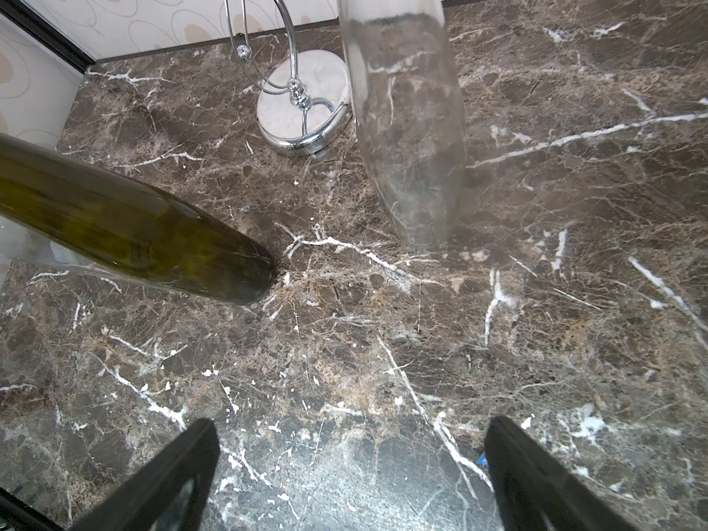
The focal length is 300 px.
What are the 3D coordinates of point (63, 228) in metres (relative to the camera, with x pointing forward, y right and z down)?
(0.177, -0.175, -0.021)

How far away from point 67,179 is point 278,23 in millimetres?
461

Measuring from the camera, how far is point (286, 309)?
1.170 feet

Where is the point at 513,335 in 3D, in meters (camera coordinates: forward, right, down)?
(0.281, 0.150, 0.061)

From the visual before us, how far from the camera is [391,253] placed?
0.334 m

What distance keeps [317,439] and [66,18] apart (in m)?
0.840

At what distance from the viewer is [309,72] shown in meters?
0.399

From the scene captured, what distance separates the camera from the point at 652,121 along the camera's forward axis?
0.942 feet

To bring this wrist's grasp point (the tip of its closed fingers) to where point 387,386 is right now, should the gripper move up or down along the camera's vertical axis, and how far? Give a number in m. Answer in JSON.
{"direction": "down", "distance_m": 0.065}

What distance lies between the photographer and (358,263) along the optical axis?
0.343 meters

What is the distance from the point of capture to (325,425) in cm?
31.3

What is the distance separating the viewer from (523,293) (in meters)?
0.287

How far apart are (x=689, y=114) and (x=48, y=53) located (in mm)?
1041

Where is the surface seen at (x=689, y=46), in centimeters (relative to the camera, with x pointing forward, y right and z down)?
(29.3, 33.0, -20.1)

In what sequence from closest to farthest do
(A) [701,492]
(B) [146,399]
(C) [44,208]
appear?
(C) [44,208]
(A) [701,492]
(B) [146,399]

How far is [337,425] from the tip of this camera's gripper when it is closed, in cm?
23.9

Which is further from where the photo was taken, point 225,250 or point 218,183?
point 218,183

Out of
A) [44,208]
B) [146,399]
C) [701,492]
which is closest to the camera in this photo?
[44,208]

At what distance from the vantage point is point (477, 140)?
1.097ft

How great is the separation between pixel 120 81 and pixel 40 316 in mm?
425

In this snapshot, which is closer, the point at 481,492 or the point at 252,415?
the point at 481,492

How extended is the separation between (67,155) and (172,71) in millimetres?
260

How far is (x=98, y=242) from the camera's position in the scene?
0.627ft

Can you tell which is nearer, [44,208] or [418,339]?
[44,208]

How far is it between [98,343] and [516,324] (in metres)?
0.554

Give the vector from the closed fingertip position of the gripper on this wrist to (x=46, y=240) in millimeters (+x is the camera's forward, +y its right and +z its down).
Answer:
(86, -190, -65)

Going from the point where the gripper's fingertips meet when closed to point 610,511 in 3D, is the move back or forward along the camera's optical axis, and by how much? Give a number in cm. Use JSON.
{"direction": "back", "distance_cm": 3.4}
